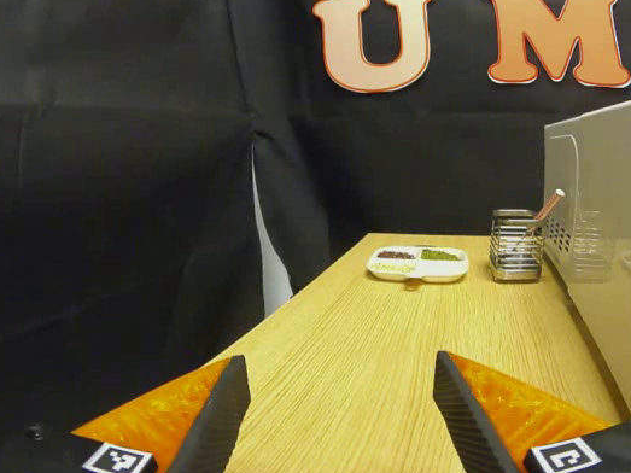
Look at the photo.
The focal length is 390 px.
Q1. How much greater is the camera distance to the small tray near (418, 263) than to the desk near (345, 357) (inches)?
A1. approx. 10.3 inches

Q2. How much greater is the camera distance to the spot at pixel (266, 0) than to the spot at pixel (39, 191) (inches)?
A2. approx. 16.7 inches

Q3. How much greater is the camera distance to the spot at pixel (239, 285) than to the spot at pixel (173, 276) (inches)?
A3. approx. 8.9 inches

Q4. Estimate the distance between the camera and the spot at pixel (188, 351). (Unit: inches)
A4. approx. 32.9 inches

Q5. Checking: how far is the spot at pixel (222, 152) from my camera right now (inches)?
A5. approx. 35.4 inches

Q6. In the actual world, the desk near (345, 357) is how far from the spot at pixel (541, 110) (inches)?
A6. approx. 30.3 inches

